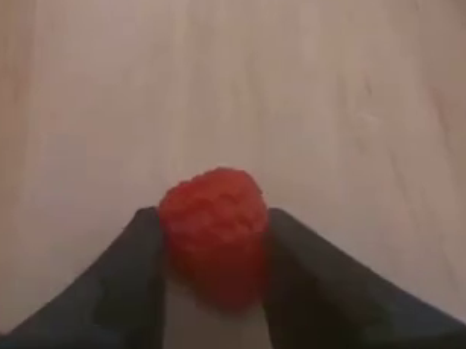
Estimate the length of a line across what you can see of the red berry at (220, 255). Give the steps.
True size ≈ 2.9 cm
Edges: (206, 172), (230, 311)
Size in the image = √((230 − 206)² + (311 − 172)²) = 141 px
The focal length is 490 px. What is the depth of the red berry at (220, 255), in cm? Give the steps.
Distance from the camera = focal length × true size ÷ size in the image = 490 × 2.9 ÷ 141 = 10.1 cm
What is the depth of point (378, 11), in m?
0.136
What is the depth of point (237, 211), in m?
0.098
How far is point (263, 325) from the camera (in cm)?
10.4
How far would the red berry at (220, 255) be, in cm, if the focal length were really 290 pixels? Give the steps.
Distance from the camera = focal length × true size ÷ size in the image = 290 × 2.9 ÷ 141 = 6.0 cm
